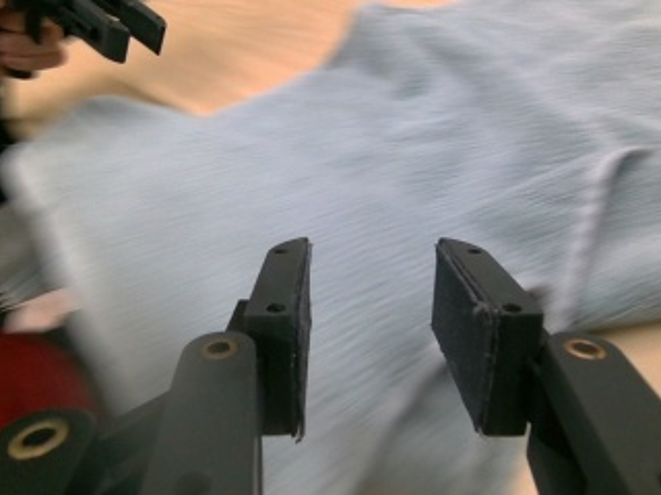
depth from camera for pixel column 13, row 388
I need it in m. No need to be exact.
0.23

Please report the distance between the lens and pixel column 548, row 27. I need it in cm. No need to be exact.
31

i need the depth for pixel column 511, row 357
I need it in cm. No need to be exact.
7

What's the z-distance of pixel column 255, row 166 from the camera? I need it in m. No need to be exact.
0.29

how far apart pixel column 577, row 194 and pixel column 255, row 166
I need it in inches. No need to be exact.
7

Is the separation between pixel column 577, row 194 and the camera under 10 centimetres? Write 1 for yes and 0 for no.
0

